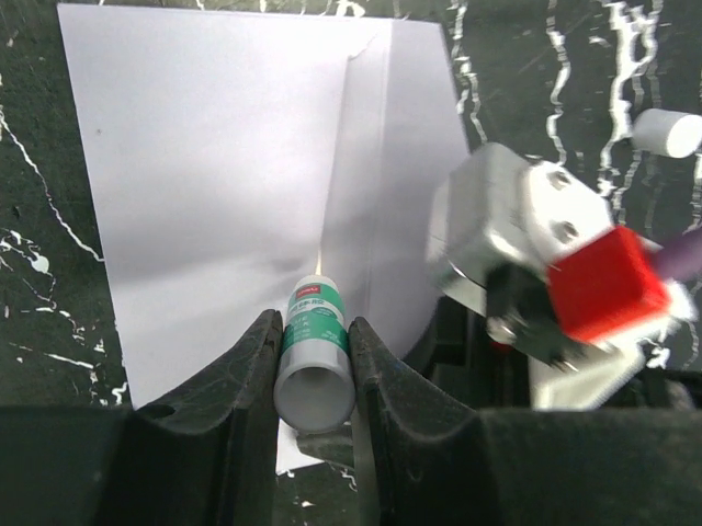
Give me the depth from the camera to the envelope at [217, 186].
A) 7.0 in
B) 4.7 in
A) 7.0 in

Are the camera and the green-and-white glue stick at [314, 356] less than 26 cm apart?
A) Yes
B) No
A) Yes

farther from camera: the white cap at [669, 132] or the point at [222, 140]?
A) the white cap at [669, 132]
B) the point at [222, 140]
A) the white cap at [669, 132]

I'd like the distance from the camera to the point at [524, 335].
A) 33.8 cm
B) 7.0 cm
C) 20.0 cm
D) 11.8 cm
D) 11.8 cm

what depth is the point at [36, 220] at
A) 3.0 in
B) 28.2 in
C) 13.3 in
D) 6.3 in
D) 6.3 in

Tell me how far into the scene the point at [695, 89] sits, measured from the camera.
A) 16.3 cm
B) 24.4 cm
B) 24.4 cm

